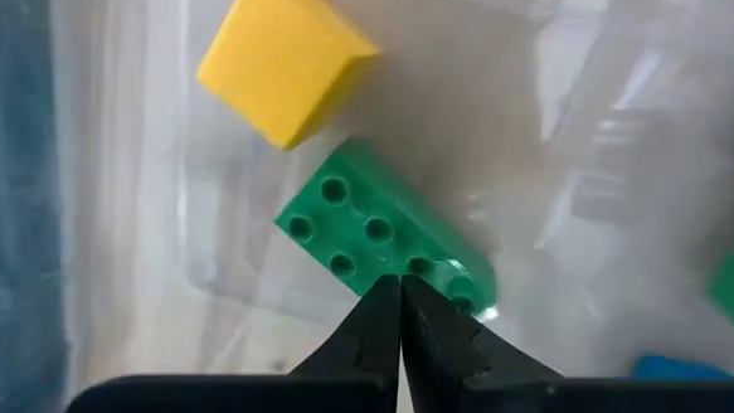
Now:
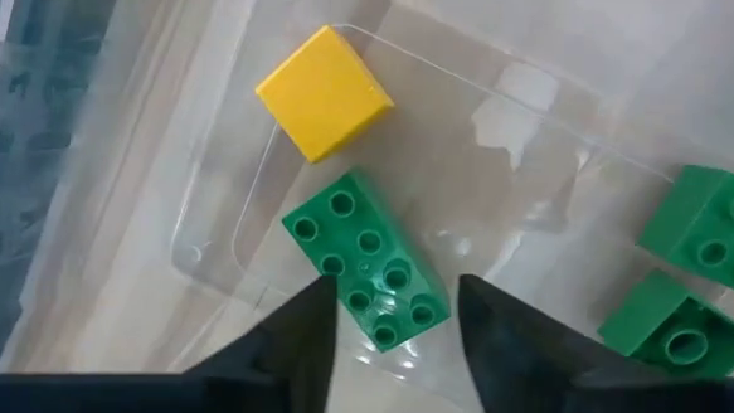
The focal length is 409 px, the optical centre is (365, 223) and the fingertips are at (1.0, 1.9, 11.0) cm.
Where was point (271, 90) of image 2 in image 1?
[212, 70]
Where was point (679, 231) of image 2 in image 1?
out of view
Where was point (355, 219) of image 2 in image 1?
[355, 206]
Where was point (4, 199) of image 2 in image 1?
[9, 240]
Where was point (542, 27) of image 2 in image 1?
out of view
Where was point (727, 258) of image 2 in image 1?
out of view
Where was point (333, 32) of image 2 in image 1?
out of view
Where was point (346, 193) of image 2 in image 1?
[337, 177]
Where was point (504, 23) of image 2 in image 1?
out of view
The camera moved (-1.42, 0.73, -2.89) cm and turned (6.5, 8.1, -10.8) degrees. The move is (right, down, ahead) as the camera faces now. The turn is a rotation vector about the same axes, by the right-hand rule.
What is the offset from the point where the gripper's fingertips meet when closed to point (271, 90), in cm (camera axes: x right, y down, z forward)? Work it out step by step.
Match in image 1: (212, 70)
Lens distortion: small
Corrected for the turn = (212, 70) rotated by (-6.5, -8.1, 10.8) degrees = (179, 82)
Disparity in x = 179 − 271 = -92 px
Pixels from centre = 179 − 365 = -186 px
Depth = (focal length × move right − pixels from centre × move ahead) ÷ disparity = (409 × (-1.42) − (-186) × (-2.89)) ÷ (-92) = (-580.78 − 537.54) ÷ (-92) = -1118.32 ÷ (-92) = 12.2 cm
Right of the camera = (x − centre x) × depth ÷ focal length = (271 − 365) × 12.2 ÷ 409 = -2.8 cm
Down from the camera = (y − centre y) × depth ÷ focal length = (90 − 223) × 12.2 ÷ 409 = -4.0 cm
From the fingertips = (right, down, depth) − fingertips = (-2.8, -4.0, 12.2) − (1.0, 1.9, 11.0) = (-3.8, -5.9, 1.2) cm
Between the fingers? no
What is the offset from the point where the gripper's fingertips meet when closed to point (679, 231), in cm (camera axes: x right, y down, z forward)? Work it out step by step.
Match in image 1: out of view, so can't triangulate
Depth ≈ 12.8 cm
Right of the camera ≈ 10.0 cm
Down from the camera ≈ 0.2 cm
From the fingertips = (right, down, depth) − fingertips = (10.0, 0.2, 12.8) − (1.0, 1.9, 11.0) = (9.0, -1.7, 1.8) cm
Between the fingers? no
